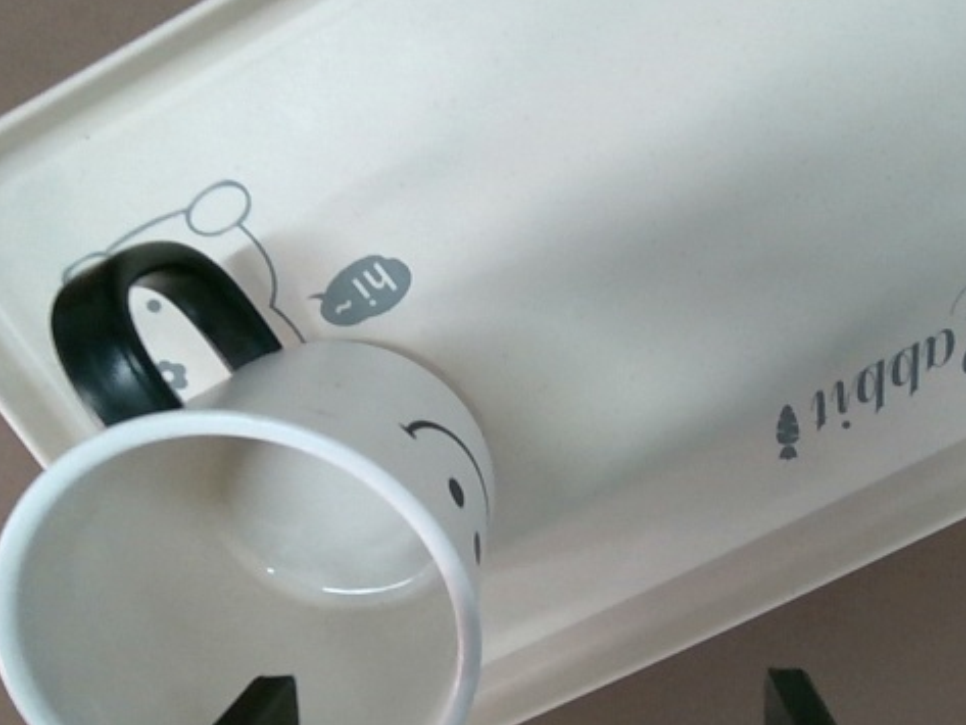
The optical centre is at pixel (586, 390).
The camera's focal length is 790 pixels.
**Question:** where's the cup relative to the fingertips? xyz in inches, axes x right, y down, z forward
**Answer:** (-3.1, -0.9, 2.8)

